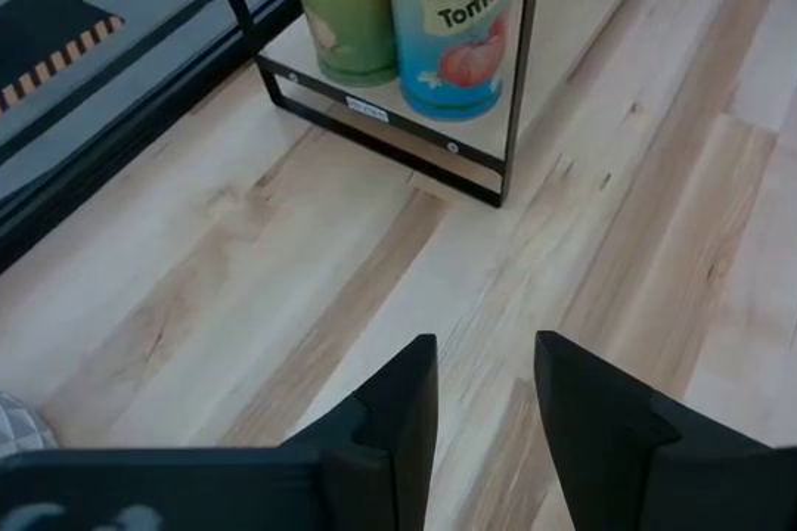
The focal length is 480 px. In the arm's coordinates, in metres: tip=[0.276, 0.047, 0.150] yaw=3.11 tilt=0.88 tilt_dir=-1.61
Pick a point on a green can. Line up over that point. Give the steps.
Green can: at (350, 24)
Where the gripper would land: (460, 463)
Error right in the image: about -0.064 m
Error up in the image: about 0.230 m
Image right, in the arm's axes = (cos(yaw), sin(yaw)) = (cos(3.11), sin(3.11)) = (-1.000, 0.032)
Image up, in the arm's axes = (-sin(yaw), cos(yaw)) = (-0.032, -1.000)
Move = error right * image right + error up * image up = -0.064 * (-1.000, 0.032) + 0.230 * (-0.032, -1.000) = (0.057, -0.232) m
New position = tip + move = (0.276, 0.047) + (0.057, -0.232) = (0.333, -0.185) m
Length of the move = sqrt(0.057^2 + (-0.232)^2) = 0.239 m
Already lined up (within 0.02 m)? 0.239 >= 0.02, so no
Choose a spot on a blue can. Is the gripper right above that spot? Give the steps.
Blue can: at (452, 30)
Where the gripper would land: (460, 463)
Error right in the image: about -0.004 m
Error up in the image: about 0.194 m
Image right, in the arm's axes = (cos(yaw), sin(yaw)) = (cos(3.11), sin(3.11)) = (-1.000, 0.032)
Image up, in the arm's axes = (-sin(yaw), cos(yaw)) = (-0.032, -1.000)
Move = error right * image right + error up * image up = -0.004 * (-1.000, 0.032) + 0.194 * (-0.032, -1.000) = (-0.002, -0.194) m
New position = tip + move = (0.276, 0.047) + (-0.002, -0.194) = (0.274, -0.147) m
Length of the move = sqrt((-0.002)^2 + (-0.194)^2) = 0.194 m
Lined up (within 0.02 m)? 0.194 >= 0.02, so no
